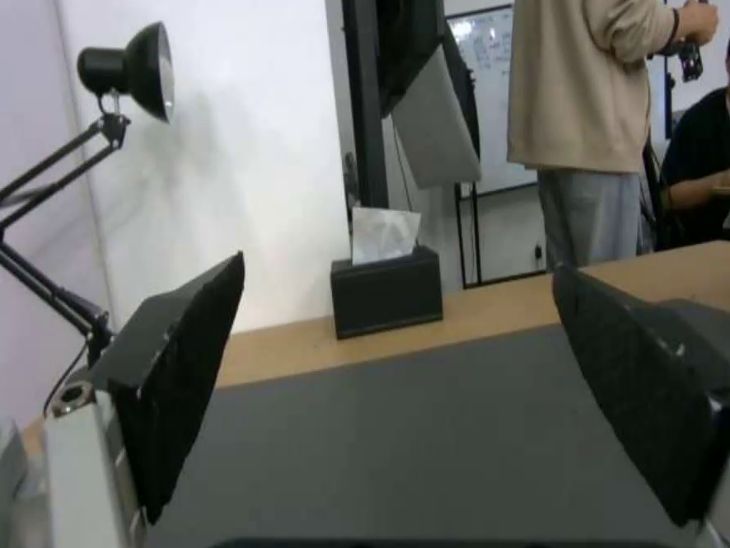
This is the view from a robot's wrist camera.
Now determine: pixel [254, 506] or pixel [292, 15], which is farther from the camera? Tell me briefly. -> Probably pixel [292, 15].
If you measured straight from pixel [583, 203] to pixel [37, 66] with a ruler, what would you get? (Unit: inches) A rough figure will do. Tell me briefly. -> About 55 inches apart.
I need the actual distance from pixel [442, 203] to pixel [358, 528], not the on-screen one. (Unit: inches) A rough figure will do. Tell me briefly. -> approx 113 inches
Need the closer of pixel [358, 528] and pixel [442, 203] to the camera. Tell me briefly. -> Looks like pixel [358, 528].
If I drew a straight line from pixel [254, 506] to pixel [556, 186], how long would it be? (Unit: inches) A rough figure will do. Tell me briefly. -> roughly 49 inches
